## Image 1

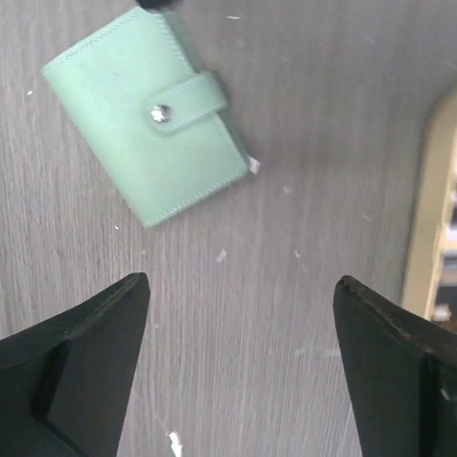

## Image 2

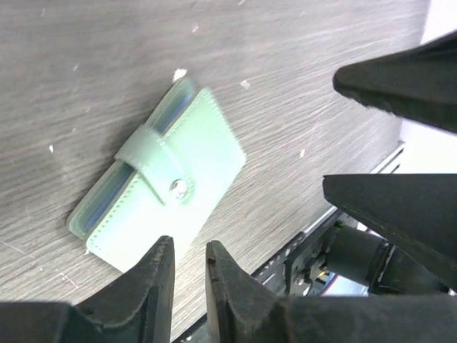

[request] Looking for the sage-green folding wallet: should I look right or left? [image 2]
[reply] left
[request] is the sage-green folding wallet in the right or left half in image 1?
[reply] left
